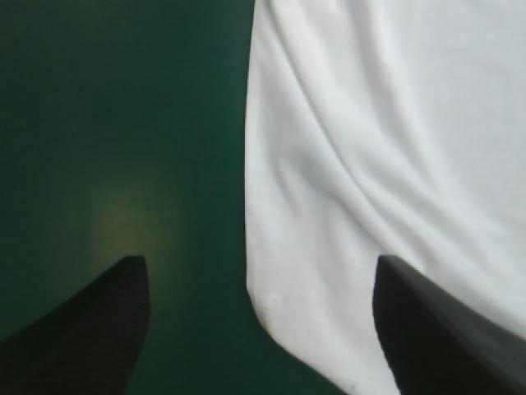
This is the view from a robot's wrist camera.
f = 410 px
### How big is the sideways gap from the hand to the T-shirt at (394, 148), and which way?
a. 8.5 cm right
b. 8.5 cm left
a

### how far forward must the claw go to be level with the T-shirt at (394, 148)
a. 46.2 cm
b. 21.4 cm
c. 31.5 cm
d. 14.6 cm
d

